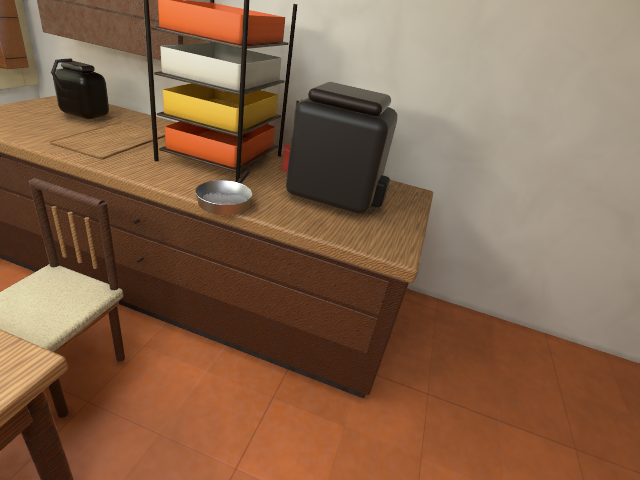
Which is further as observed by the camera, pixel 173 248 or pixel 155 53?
pixel 155 53

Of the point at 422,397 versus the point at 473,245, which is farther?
the point at 473,245

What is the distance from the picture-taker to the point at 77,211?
84.27 inches

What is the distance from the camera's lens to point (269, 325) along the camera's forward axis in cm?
208.2

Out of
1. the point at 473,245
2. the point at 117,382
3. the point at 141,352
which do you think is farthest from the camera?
the point at 473,245

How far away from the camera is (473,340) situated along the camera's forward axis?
269.1 cm

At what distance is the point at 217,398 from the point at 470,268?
1925 mm

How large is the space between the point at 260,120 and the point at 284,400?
1525 millimetres

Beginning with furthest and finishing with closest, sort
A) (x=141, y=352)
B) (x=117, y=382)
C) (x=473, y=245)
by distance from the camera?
1. (x=473, y=245)
2. (x=141, y=352)
3. (x=117, y=382)

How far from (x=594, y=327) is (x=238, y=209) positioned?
2617 millimetres

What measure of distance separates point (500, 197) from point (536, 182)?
22.1 centimetres

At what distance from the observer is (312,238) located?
1.721m

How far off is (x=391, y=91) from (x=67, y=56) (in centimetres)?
259.6

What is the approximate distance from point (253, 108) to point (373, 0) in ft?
3.246

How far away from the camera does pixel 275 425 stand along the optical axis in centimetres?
193.6

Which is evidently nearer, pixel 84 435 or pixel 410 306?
pixel 84 435

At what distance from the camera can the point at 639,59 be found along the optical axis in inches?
78.92

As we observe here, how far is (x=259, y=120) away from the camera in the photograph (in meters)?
2.143

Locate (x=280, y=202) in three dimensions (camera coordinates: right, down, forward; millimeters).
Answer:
(-199, -189, 1955)

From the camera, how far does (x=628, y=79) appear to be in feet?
6.744

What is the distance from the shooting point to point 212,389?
205.2 cm

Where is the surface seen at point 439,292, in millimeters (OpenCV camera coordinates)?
(925, 407, 3008)

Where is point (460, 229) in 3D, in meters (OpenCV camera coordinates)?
(0.985, -0.074, 2.723)
